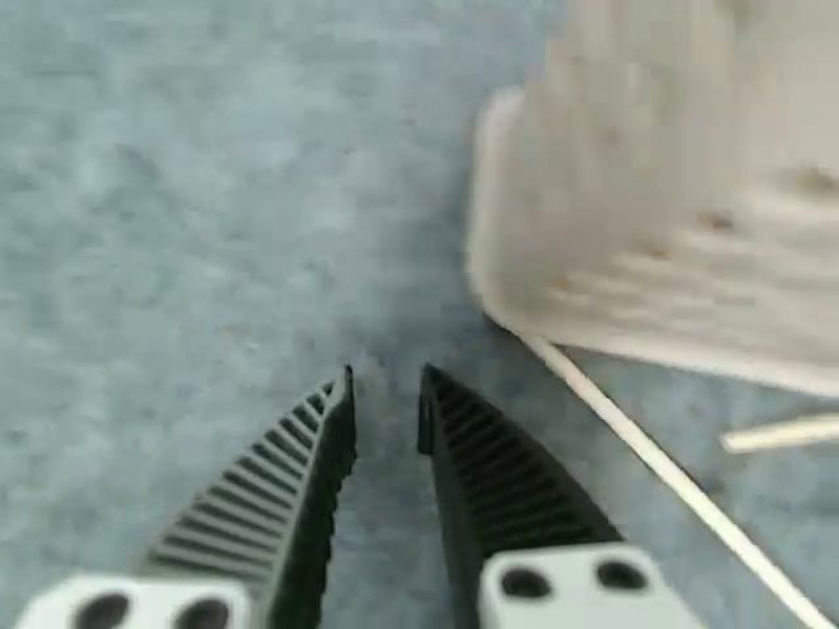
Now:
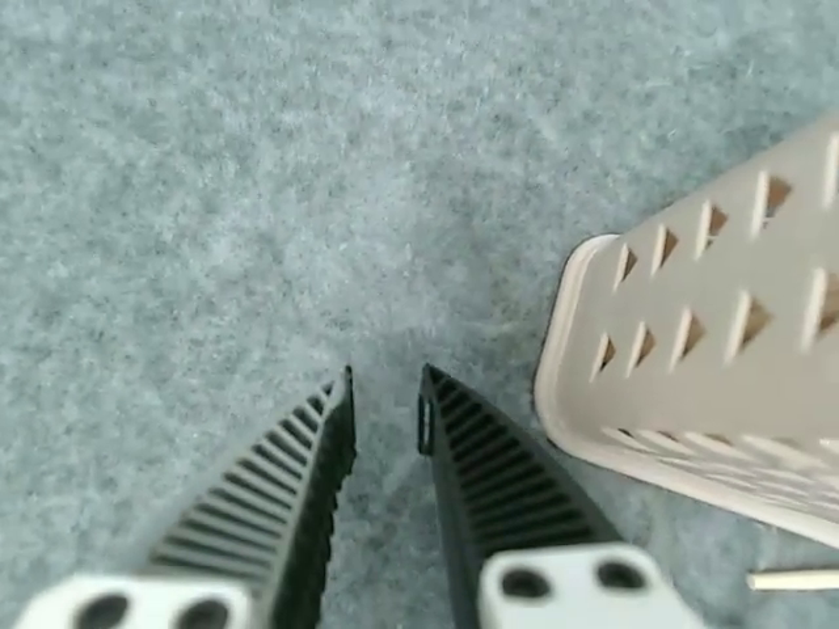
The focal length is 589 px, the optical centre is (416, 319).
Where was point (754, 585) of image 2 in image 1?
[730, 448]
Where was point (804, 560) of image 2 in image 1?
[782, 412]
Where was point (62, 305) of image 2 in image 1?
out of view
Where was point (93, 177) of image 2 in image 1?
out of view
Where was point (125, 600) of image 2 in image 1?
on the gripper
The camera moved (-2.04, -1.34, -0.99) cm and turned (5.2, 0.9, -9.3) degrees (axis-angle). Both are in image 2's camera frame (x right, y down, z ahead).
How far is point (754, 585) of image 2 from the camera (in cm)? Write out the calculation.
In image 1: (730, 448)
Lens distortion: small
With the camera's turn undone = (730, 448) rotated by (-5.2, -0.9, 9.3) degrees = (697, 554)
Shift in x = 697 - 754 = -57 px
Pixels from centre = 697 - 416 = 281 px
Depth = (focal length * move right - pixels from centre * move ahead) / shift = (589 * (-2.04) - 281 * (-0.99)) / (-57) = (-1201.56 - (-278.19)) / (-57) = -923.37 / (-57) = 16.2 cm
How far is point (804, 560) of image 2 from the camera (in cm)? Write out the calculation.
In image 1: (782, 412)
Lens distortion: small
With the camera's turn undone = (782, 412) rotated by (-5.2, -0.9, 9.3) degrees = (753, 525)
Shift in x = 753 - 804 = -51 px
Pixels from centre = 753 - 416 = 337 px
Depth = (focal length * move right - pixels from centre * move ahead) / shift = (589 * (-2.04) - 337 * (-0.99)) / (-51) = (-1201.56 - (-333.63)) / (-51) = -867.93 / (-51) = 17.0 cm
